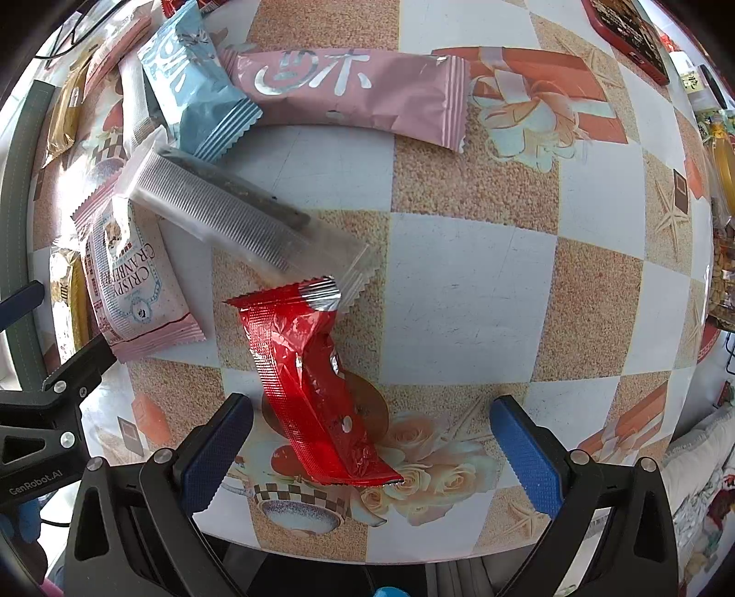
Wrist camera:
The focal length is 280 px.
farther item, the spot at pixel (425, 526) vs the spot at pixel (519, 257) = spot at pixel (425, 526)
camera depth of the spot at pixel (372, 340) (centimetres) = 9.1
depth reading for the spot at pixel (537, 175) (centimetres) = 7.3
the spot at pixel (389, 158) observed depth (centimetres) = 7.5
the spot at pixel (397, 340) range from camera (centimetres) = 9.1
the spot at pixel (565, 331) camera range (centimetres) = 8.8
